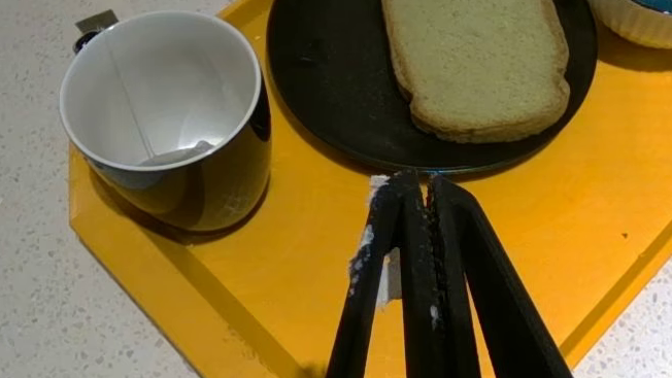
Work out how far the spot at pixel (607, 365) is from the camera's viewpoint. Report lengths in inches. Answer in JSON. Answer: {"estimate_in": 13}
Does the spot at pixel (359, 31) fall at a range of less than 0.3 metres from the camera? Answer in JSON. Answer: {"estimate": false}
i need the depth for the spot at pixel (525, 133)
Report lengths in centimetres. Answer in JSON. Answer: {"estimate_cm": 38}
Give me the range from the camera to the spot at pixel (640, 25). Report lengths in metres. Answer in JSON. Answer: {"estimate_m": 0.38}
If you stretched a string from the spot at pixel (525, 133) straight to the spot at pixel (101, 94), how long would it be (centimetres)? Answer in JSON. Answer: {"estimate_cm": 23}
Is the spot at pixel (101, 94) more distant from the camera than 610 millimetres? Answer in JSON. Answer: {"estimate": false}
